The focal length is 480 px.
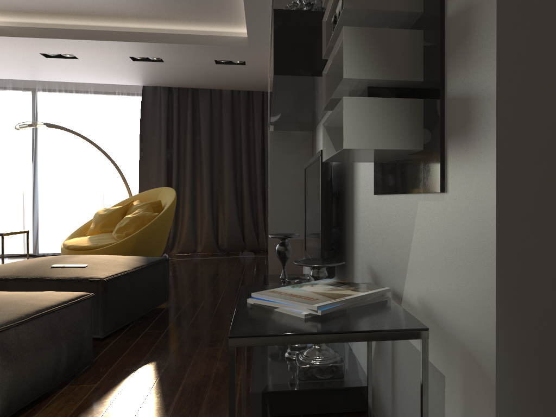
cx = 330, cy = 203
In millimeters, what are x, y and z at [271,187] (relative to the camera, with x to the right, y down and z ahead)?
(-520, -143, 4224)

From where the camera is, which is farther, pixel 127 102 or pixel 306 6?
pixel 127 102

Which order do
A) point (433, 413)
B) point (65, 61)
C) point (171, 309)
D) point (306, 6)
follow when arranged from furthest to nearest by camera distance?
1. point (65, 61)
2. point (171, 309)
3. point (306, 6)
4. point (433, 413)

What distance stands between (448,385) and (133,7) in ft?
15.3

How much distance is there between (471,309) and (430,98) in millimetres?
529

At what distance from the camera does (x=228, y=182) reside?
7.34 m

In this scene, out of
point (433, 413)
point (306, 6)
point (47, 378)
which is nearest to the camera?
point (433, 413)

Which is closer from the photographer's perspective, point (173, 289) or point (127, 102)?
point (173, 289)

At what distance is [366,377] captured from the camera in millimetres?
1998

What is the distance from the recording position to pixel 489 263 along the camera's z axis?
91 cm

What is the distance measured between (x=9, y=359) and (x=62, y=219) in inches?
239

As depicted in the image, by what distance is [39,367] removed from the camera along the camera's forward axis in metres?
1.93

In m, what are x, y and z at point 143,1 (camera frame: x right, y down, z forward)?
(-1.74, -1.88, 4.43)

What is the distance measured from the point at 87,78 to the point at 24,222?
238cm

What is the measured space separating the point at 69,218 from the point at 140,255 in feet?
9.77

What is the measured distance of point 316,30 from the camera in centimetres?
234

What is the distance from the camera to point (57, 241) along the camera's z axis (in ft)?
23.5

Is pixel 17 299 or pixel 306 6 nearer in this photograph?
pixel 17 299

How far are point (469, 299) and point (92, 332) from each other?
203 centimetres

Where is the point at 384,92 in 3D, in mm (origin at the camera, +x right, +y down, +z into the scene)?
(150, -309, 1321)

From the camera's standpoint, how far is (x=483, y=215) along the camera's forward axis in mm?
937

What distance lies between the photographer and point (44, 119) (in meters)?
7.08

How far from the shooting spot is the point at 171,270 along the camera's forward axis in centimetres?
570
